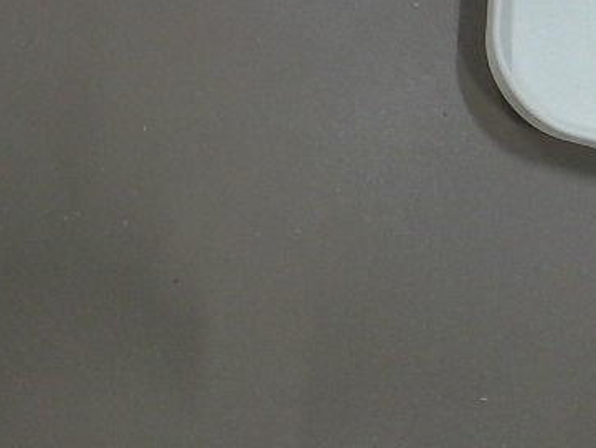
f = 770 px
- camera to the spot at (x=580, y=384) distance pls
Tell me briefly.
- The estimated depth of the spot at (x=580, y=384) from the camera is 279 mm.
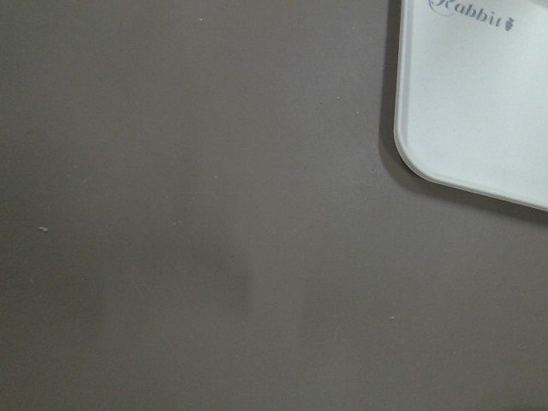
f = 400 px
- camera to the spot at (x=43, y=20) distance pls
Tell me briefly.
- The estimated depth of the spot at (x=43, y=20) from the camera is 246 mm.
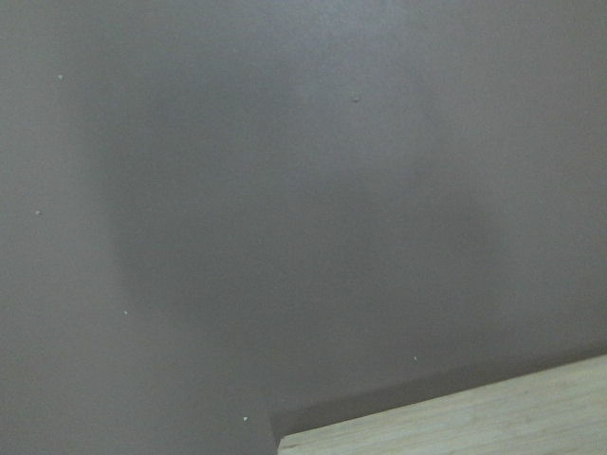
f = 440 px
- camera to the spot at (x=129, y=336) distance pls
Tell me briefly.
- The estimated depth of the spot at (x=129, y=336) from the camera is 288 mm.
